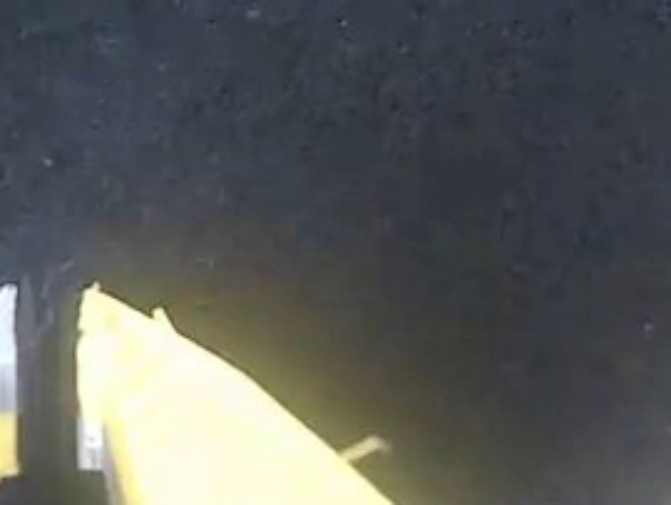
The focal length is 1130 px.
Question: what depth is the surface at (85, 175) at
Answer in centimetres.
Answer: 15.0 centimetres.

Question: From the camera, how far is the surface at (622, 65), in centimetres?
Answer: 18.5 centimetres.

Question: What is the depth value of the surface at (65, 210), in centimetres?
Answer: 14.9 centimetres.

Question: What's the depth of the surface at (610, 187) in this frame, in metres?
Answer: 0.185 metres.

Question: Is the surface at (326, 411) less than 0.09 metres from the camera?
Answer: No.

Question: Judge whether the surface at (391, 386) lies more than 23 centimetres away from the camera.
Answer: No.

